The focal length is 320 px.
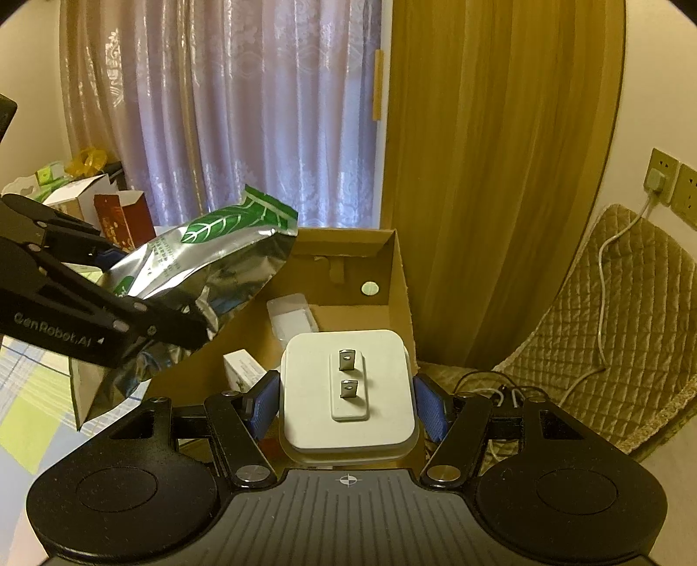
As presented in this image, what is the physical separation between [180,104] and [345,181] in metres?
0.89

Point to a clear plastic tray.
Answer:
(291, 320)

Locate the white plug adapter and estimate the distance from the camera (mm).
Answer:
[348,387], 118 mm

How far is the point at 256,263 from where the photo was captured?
17.3 cm

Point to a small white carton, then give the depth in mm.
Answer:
[244, 369], 313 mm

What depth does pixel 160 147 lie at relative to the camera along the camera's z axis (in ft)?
4.26

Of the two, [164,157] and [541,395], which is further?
[164,157]

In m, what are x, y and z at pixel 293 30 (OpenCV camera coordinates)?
(-0.222, -1.136, 1.002)

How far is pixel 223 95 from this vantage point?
47.03 inches

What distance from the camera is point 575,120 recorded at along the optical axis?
46.5cm

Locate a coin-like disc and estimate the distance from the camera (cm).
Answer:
(370, 288), 47.5 cm

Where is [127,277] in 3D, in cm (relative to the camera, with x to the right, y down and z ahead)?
(-13.0, -1.4, 16.2)

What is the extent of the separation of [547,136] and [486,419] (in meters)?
0.67

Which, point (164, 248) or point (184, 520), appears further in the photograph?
point (164, 248)

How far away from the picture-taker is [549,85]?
17.02 inches

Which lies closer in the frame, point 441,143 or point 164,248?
point 164,248

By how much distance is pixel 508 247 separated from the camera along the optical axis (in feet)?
2.21

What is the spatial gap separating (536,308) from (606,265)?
0.32 m

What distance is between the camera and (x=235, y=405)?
94mm

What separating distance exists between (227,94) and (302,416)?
1537 millimetres

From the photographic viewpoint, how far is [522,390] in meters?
0.71
